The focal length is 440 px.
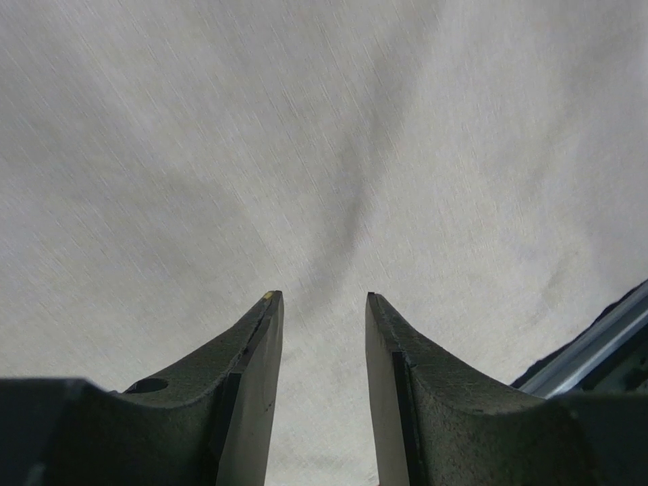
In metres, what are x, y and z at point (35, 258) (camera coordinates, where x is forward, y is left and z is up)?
(0.185, 0.123, -0.006)

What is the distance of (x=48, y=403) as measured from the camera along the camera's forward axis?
32 mm

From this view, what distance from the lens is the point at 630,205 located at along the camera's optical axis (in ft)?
0.970

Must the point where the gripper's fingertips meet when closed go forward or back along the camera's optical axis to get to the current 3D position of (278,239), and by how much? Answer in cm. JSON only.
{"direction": "forward", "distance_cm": 7.0}

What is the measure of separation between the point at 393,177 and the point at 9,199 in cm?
17.4

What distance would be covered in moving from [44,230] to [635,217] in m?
0.354

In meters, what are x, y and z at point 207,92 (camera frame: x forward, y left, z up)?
(0.190, 0.050, 0.065)

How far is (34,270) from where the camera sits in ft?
0.612

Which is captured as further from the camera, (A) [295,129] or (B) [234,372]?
(A) [295,129]

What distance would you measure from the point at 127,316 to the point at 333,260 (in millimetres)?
104

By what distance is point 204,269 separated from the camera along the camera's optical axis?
21.1 centimetres

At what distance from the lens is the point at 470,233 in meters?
0.257

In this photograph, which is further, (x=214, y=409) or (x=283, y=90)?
(x=283, y=90)

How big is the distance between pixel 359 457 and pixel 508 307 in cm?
13.7

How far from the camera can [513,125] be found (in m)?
0.246

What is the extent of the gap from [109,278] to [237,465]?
0.152 m

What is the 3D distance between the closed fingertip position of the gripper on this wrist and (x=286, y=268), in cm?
7.8

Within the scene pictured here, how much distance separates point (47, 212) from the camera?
0.182 meters

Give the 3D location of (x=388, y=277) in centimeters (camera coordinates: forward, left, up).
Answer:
(24.7, -3.6, -2.0)

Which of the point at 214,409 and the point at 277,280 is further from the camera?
the point at 277,280

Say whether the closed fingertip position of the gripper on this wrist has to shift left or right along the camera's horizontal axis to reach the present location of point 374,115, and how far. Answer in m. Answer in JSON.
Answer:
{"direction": "right", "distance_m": 0.025}

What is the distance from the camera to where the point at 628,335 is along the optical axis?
1.065 ft

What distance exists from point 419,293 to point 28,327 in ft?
0.649

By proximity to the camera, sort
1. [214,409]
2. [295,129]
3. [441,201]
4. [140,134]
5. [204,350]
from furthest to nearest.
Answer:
[441,201] → [295,129] → [140,134] → [204,350] → [214,409]

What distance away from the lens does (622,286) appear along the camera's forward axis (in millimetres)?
317

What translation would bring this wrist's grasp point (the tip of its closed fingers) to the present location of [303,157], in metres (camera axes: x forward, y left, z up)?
(0.063, 0.010, 0.062)

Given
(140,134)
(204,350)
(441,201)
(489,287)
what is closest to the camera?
(204,350)
